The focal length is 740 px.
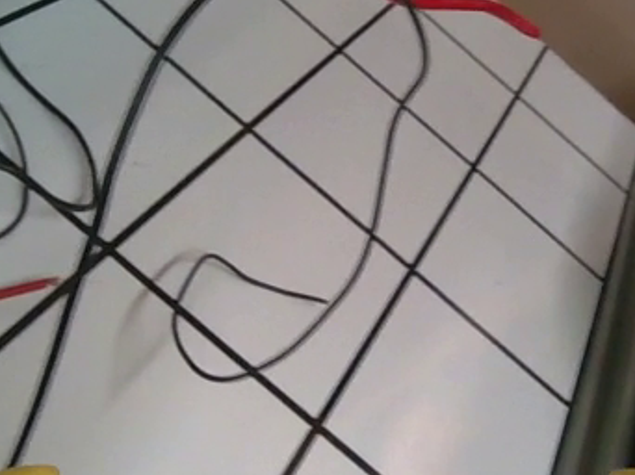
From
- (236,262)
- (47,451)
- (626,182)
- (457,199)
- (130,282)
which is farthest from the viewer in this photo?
(626,182)

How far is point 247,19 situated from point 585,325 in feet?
0.784

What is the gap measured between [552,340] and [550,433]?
53 mm

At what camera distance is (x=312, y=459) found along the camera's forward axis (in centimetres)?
26.2

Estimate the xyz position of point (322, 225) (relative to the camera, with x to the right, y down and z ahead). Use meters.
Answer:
(0.002, -0.005, 0.327)

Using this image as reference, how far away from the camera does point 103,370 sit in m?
0.241

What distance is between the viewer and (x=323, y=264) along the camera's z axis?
1.035 feet

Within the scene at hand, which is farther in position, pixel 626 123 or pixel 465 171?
pixel 626 123

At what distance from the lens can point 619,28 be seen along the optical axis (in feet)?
1.911

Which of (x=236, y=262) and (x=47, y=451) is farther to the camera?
(x=236, y=262)

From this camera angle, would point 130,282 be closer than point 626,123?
Yes

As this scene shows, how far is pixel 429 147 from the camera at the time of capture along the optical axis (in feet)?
1.316

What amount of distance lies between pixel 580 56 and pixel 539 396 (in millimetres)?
369

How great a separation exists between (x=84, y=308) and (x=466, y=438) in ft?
0.529

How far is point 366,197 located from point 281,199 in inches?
1.94

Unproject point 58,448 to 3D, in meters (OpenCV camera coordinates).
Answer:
(-0.078, 0.064, 0.221)

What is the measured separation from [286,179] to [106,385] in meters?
0.132

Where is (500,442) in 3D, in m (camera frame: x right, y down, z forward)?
(0.078, 0.087, 0.310)

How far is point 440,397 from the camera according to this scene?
307 millimetres

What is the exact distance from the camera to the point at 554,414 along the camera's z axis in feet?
1.099

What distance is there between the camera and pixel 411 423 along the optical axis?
0.292 metres

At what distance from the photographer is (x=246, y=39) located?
374 mm

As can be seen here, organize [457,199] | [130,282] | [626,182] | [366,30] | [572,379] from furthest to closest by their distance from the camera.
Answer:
[626,182], [366,30], [457,199], [572,379], [130,282]
